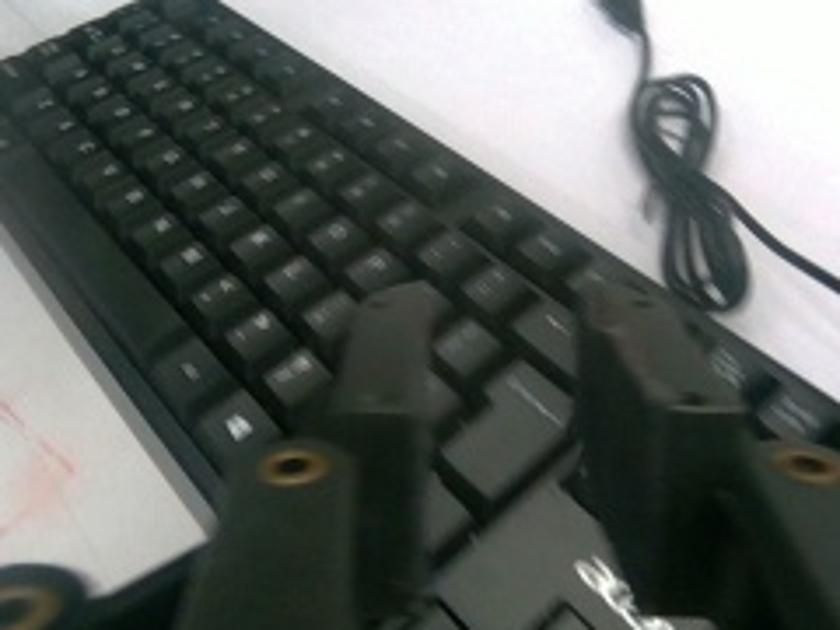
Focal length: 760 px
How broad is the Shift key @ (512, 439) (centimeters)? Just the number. 1.9
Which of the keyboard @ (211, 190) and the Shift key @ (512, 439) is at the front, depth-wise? Shift key
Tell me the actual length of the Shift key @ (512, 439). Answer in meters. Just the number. 0.036
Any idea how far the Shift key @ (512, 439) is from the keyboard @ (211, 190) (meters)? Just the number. 0.132
